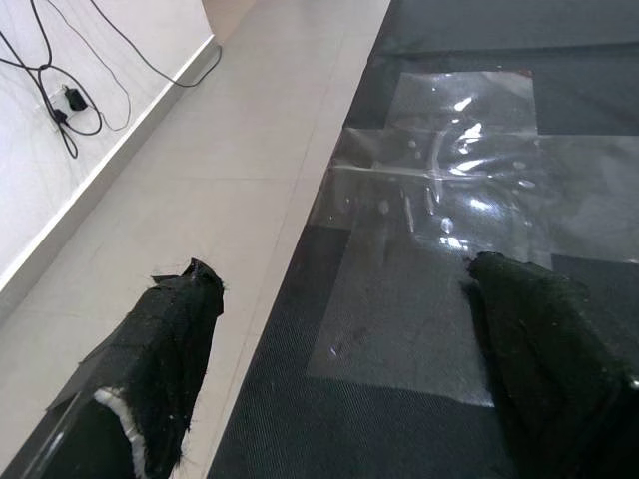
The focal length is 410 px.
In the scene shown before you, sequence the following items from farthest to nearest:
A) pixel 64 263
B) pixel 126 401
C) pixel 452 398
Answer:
1. pixel 64 263
2. pixel 452 398
3. pixel 126 401

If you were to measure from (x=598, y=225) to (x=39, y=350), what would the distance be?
1.026 meters

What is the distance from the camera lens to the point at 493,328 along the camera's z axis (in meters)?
0.092

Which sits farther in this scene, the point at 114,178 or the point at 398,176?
the point at 114,178

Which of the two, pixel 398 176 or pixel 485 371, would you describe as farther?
pixel 398 176

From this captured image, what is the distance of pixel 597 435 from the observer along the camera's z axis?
59 mm

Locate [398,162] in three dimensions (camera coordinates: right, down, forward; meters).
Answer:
(0.033, -0.034, 0.178)

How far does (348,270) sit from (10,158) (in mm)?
1073

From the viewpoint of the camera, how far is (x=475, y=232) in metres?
0.143

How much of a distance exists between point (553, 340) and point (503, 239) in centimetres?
7.6

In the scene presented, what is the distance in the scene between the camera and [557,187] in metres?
0.153

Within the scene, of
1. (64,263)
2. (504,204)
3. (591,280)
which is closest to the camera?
(591,280)

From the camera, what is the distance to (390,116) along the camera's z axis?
20.4 centimetres

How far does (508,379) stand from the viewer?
0.269 ft

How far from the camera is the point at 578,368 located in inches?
2.48

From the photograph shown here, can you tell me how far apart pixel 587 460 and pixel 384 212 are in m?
0.107

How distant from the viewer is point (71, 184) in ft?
3.476

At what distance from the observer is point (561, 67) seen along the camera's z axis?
21.4 cm

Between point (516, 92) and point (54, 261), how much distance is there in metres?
1.115

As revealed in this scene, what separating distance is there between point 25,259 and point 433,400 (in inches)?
44.23

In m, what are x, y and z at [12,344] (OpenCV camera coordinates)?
(-0.670, 0.229, 0.871)

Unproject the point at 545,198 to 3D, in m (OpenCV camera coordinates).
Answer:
(0.083, -0.015, 0.150)

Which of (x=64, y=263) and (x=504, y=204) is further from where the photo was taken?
(x=64, y=263)
